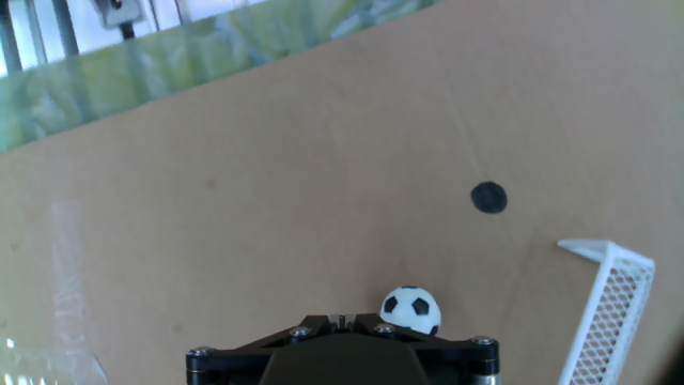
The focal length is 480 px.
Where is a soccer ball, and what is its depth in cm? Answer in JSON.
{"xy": [409, 310], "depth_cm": 27.4}
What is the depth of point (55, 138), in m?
0.319
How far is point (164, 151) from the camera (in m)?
0.318
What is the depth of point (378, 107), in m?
0.320
